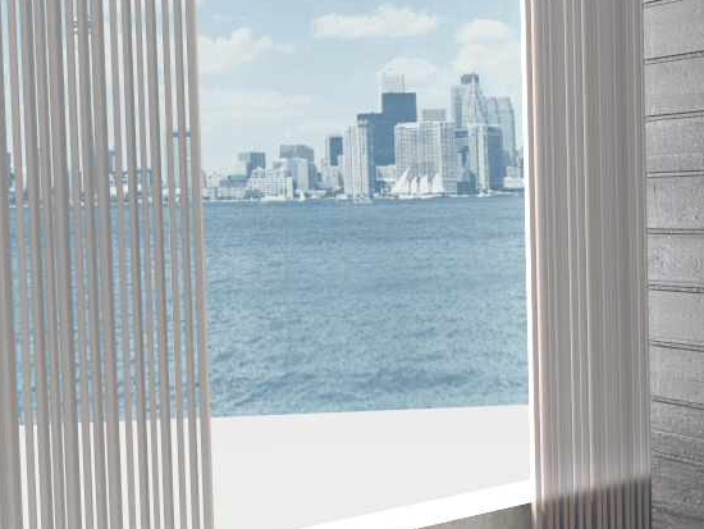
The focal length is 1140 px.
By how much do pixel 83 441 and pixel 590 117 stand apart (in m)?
1.58

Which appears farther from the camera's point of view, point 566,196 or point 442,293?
point 442,293

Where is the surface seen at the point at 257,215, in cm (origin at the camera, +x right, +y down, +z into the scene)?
(-260, -135, 3161)

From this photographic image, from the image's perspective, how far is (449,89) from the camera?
3160cm

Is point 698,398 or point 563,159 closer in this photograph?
point 698,398

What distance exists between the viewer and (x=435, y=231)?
31.8m

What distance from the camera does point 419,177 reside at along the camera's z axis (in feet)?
104

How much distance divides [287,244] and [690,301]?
29.4m

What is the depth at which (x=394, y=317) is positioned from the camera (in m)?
31.9

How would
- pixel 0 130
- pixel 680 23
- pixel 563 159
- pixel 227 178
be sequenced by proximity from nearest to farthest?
pixel 0 130 → pixel 680 23 → pixel 563 159 → pixel 227 178

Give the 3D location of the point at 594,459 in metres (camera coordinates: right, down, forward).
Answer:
(0.67, 0.54, 3.11)

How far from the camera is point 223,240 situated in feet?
104

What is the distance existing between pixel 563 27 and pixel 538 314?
767 millimetres

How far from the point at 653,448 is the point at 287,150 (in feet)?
96.2

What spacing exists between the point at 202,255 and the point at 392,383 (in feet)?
97.7

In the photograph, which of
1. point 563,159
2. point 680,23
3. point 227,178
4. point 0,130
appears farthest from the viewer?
point 227,178

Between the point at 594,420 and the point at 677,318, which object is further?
the point at 594,420

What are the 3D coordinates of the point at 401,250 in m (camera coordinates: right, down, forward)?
(1.39, -0.40, 31.81)

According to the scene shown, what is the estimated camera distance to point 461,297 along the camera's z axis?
105ft

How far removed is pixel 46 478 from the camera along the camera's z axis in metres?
2.30

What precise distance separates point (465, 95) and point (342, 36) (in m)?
3.79

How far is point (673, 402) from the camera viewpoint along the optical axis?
8.21 ft

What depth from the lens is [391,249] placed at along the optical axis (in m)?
31.8
